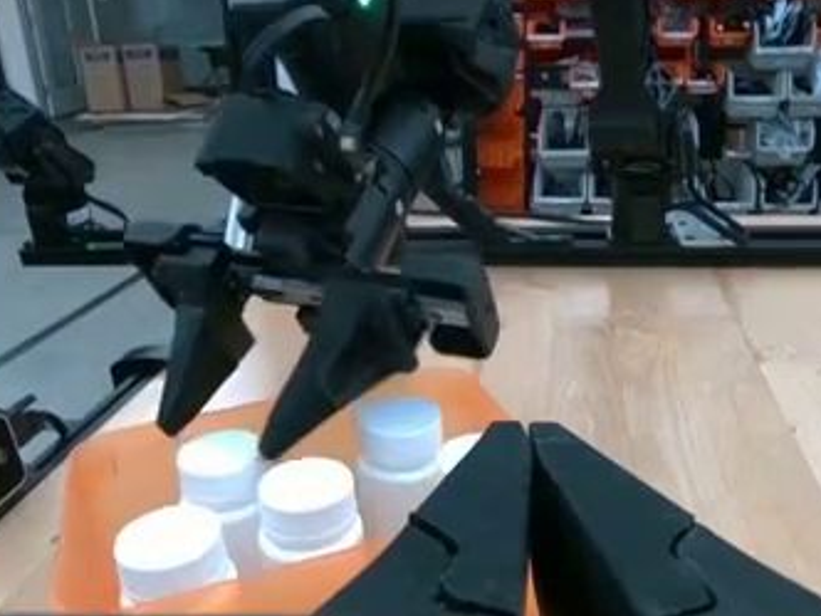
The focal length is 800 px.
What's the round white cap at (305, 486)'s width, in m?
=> 0.04 metres.
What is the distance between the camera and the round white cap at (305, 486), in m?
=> 0.31 metres.
